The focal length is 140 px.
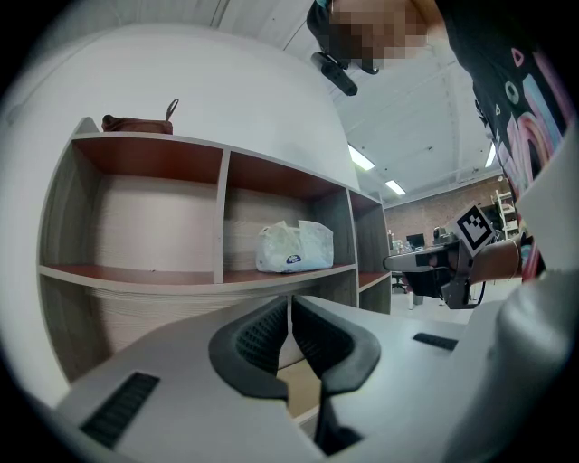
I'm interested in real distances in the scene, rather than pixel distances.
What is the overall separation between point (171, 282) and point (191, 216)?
0.172 metres

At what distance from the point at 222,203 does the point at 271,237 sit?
0.490 ft

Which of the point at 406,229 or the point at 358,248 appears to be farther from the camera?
the point at 406,229

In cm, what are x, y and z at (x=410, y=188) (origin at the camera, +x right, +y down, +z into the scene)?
(382.4, -134.3, 340.2)

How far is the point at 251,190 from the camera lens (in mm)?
347

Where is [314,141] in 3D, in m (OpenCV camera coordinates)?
(0.115, -0.417, 0.565)

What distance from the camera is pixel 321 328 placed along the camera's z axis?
0.068 meters

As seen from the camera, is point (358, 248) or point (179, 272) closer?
point (179, 272)

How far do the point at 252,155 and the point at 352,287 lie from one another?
0.384m

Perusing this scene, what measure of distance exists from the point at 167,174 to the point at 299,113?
0.653 m

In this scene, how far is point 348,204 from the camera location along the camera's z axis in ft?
1.162

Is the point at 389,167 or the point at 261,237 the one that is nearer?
the point at 261,237

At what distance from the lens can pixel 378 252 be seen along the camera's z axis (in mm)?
520

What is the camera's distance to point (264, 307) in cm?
8.1

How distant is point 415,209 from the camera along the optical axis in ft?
10.271

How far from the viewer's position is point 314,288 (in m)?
0.414

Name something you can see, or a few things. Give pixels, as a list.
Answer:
- brown pouch (137, 122)

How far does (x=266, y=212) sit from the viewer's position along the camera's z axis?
1.193 ft
